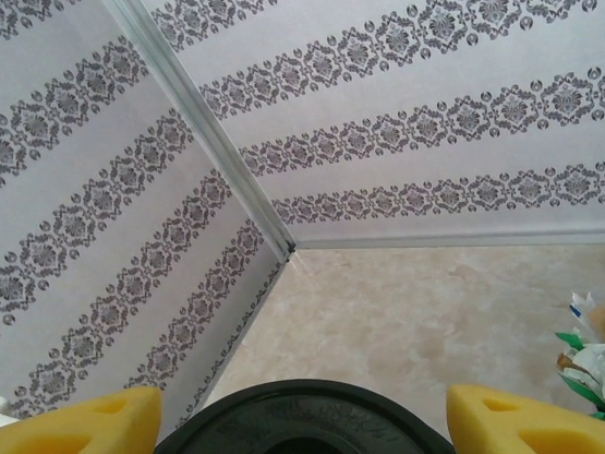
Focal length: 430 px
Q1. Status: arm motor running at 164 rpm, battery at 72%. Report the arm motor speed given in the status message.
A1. The arm motor is running at 164 rpm.

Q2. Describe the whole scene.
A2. The camera looks toward a corner where pale panels with dark ornamental bands meet a beige marbled surface. A round black object sits at the bottom edge between two yellow gripper fingers. Something white and green, like artificial flowers, is partly visible at the right edge.

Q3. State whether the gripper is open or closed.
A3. open, fingers apart

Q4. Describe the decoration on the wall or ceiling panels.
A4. dark ornate floral bands

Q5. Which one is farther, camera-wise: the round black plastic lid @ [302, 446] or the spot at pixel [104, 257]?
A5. spot at pixel [104, 257]

